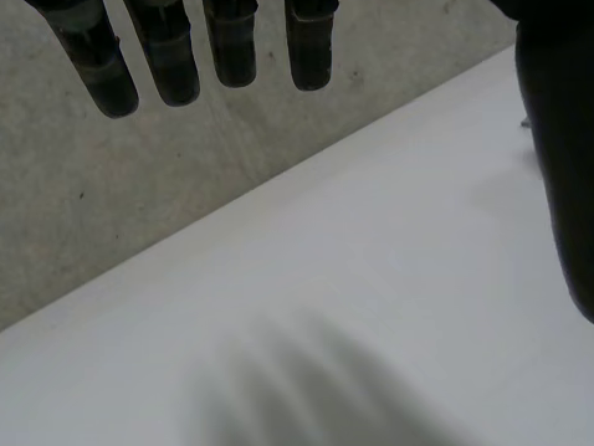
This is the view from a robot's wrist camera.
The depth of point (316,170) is 658 mm.
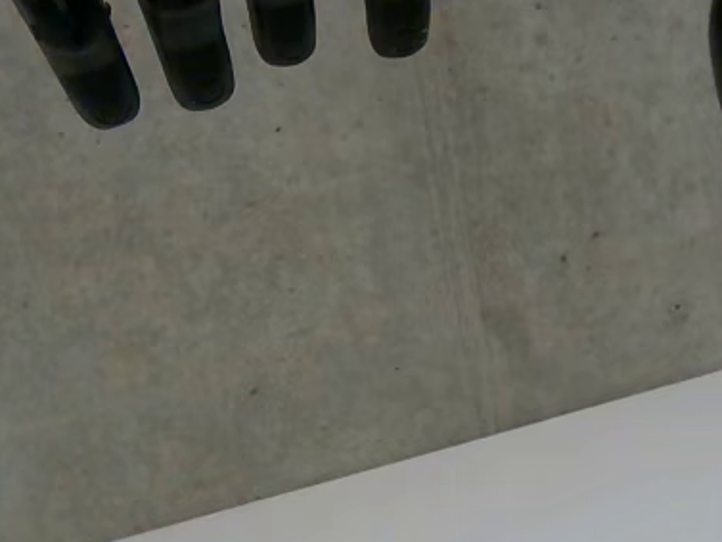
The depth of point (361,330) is 677 mm.
